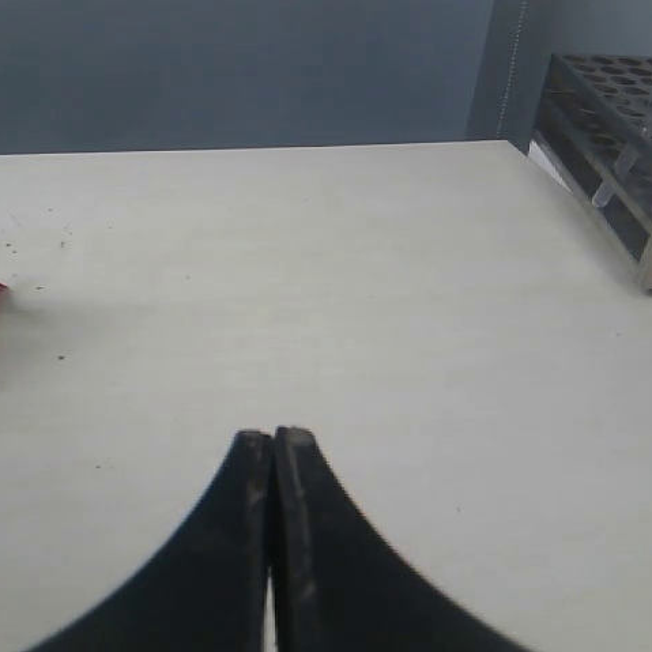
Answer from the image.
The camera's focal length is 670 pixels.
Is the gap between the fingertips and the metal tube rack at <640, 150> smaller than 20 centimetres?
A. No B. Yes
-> A
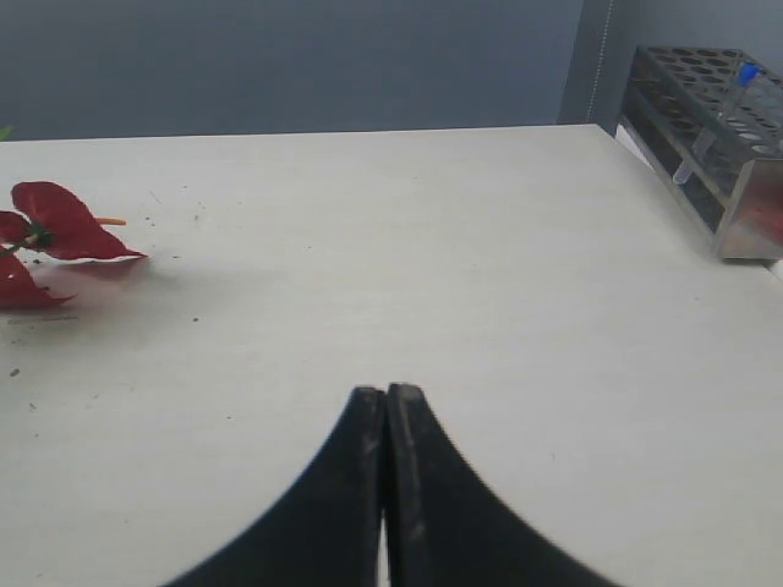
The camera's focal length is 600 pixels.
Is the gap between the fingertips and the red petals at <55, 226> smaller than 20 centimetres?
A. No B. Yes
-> A
